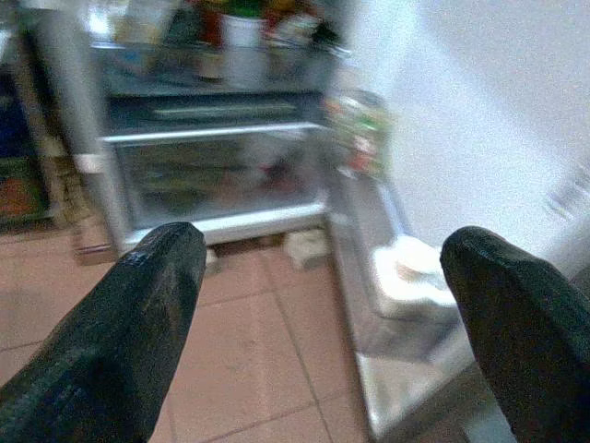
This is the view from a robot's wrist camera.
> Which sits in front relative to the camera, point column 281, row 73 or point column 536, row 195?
point column 536, row 195
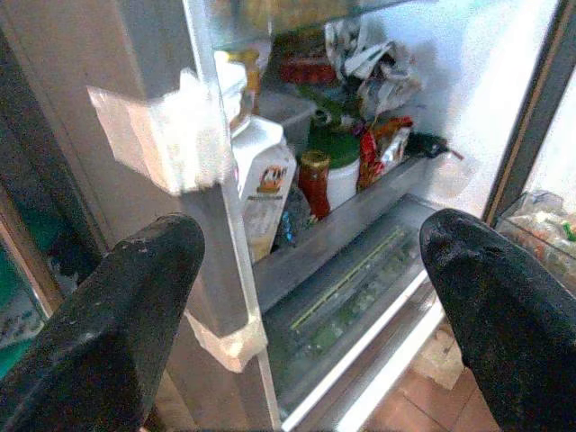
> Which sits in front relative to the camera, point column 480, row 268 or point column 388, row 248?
point column 480, row 268
